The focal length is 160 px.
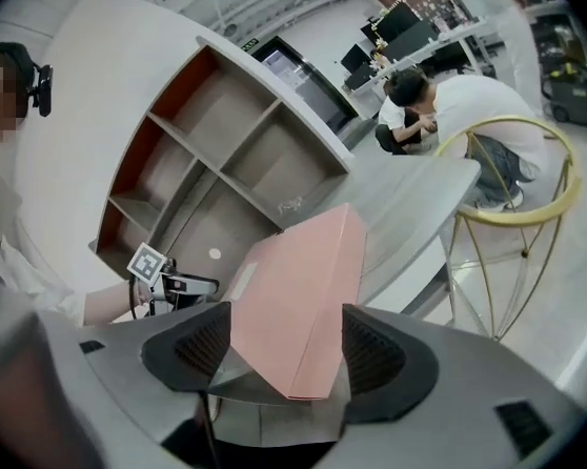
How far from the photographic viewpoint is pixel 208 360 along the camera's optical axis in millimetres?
63

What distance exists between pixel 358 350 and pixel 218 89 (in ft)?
2.19

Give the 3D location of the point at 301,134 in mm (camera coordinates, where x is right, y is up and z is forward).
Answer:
(29, 316, 449)

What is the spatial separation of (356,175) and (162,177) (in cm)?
64.4

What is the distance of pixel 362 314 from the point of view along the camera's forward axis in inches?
2.91

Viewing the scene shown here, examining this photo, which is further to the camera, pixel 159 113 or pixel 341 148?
pixel 341 148

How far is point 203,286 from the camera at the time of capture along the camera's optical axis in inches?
11.69

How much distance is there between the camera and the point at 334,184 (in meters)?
0.47

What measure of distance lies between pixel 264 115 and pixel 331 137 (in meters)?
0.28

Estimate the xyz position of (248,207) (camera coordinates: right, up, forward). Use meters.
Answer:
(-0.161, 0.097, 0.554)

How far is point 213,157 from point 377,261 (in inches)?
20.27

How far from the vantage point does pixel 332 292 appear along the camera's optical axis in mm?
163

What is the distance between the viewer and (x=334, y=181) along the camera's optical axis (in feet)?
1.57

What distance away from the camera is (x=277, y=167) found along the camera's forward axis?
1.675 ft

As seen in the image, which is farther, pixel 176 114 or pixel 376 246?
pixel 176 114

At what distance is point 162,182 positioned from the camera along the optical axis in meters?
0.46

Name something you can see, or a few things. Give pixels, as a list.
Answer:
- seated person (460, 106)
- pink folder (302, 296)
